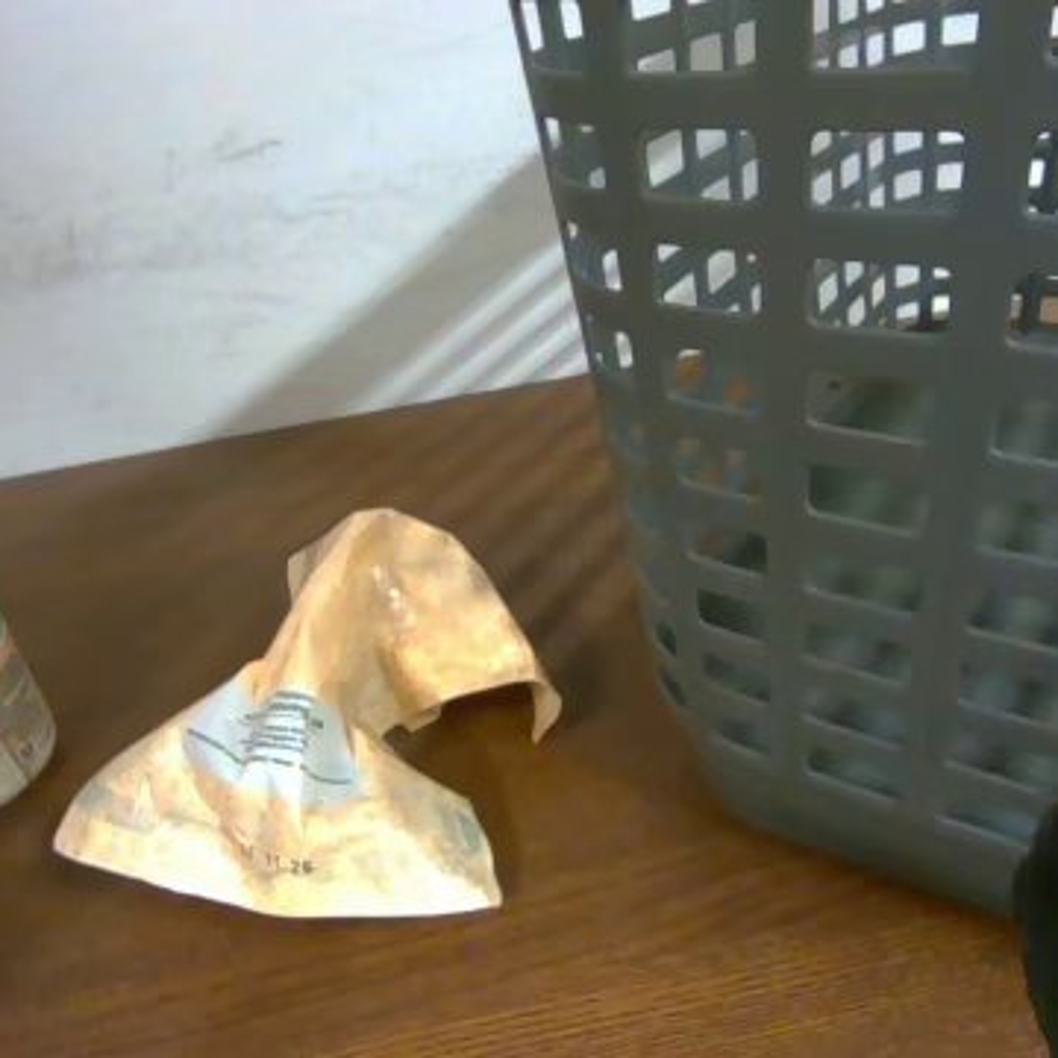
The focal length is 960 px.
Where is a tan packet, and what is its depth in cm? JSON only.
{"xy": [257, 809], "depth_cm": 27.8}
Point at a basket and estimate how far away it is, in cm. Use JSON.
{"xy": [1021, 260], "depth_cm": 15.4}
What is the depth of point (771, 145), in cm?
16.6
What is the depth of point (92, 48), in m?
0.486
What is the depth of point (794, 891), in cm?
28.7
